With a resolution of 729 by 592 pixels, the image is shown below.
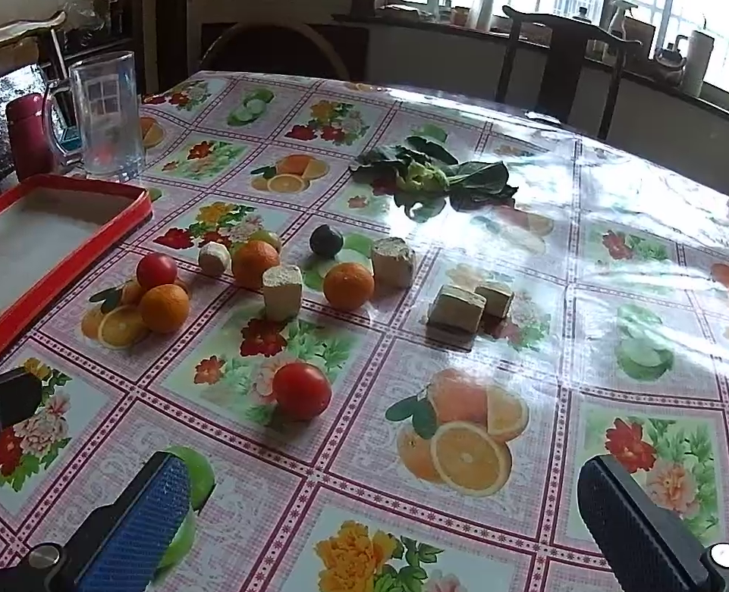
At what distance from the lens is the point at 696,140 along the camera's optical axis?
1270mm

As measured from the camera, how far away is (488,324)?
0.33 meters

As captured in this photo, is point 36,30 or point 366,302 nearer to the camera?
point 366,302

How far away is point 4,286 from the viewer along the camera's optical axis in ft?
1.07

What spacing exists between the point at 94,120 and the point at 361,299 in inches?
15.31

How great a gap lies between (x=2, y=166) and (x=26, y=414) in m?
0.88

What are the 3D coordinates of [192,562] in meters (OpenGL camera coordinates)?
(-0.082, -0.124, -0.183)

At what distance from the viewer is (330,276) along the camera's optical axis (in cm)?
32.4

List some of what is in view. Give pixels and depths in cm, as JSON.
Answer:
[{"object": "tomato", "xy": [303, 391], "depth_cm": 24.3}]

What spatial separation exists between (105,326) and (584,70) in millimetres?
1557

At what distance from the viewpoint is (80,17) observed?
1167 mm

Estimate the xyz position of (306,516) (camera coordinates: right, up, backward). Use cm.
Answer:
(-2.9, -10.8, -21.0)

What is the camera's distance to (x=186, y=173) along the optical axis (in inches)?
19.95

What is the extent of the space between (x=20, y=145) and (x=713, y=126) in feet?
6.20

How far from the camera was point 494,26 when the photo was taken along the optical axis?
1481 millimetres

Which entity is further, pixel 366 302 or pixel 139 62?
pixel 139 62

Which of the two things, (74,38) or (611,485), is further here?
(74,38)

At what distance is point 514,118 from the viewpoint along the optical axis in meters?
0.59
